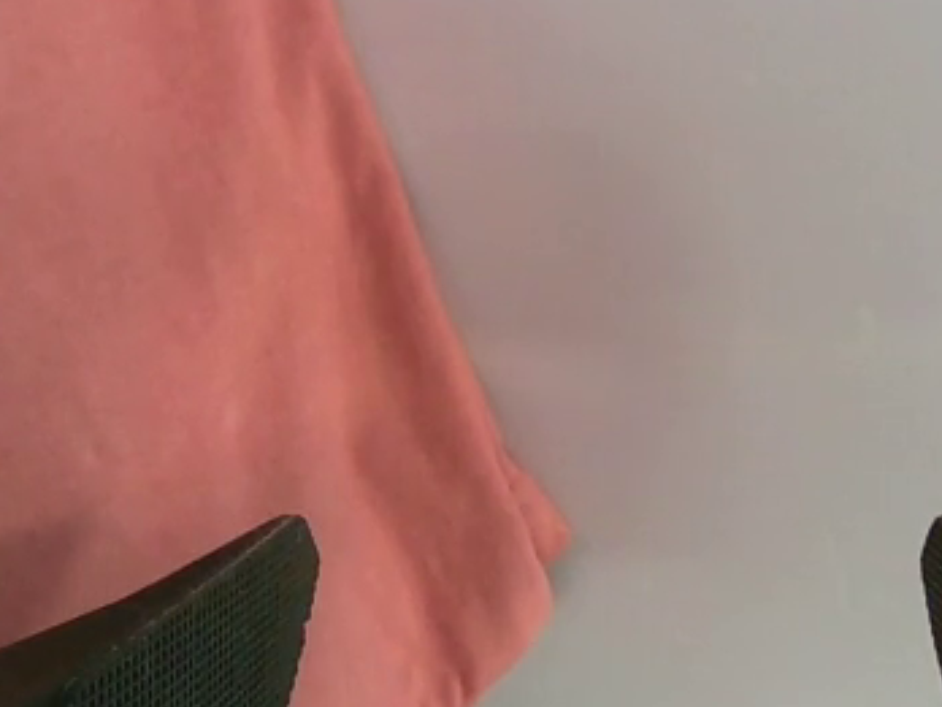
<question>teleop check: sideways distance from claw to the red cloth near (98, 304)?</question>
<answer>7.9 centimeters to the left</answer>
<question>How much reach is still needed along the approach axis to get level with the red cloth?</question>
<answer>3.2 centimeters</answer>
